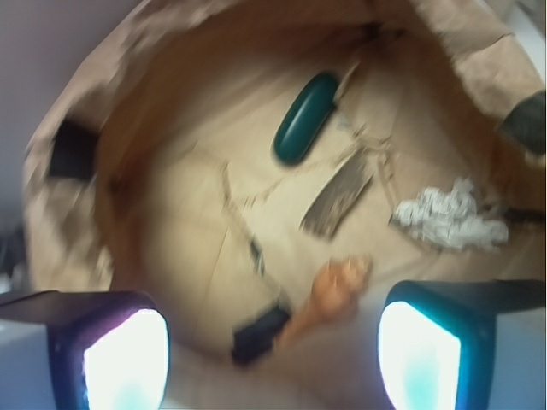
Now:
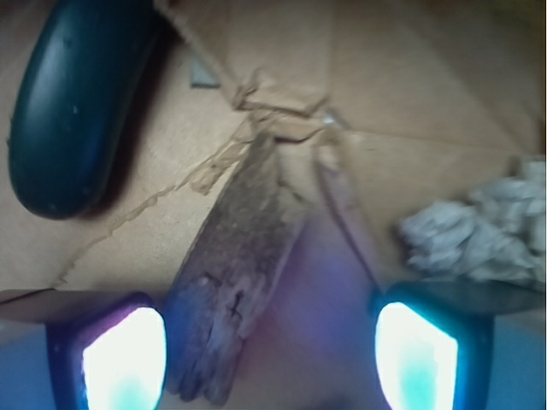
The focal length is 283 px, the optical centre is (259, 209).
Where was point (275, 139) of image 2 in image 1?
[367, 149]
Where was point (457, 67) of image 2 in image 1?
[449, 132]
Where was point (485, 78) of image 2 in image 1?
[462, 138]
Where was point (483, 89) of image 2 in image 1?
[459, 142]
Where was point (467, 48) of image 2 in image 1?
[455, 125]
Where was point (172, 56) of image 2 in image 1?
[333, 112]
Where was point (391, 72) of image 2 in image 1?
[418, 131]
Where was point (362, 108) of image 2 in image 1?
[403, 143]
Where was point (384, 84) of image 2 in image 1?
[414, 135]
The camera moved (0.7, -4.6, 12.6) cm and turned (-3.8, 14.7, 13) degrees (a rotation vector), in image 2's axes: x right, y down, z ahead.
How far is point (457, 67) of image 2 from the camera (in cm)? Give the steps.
Same point in image 1: (449, 132)
Lens distortion: too large to triangulate
Estimated depth: about 7.2 cm
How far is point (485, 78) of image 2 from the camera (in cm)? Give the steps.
Same point in image 1: (462, 138)
Lens distortion: too large to triangulate
Estimated depth: about 7.1 cm
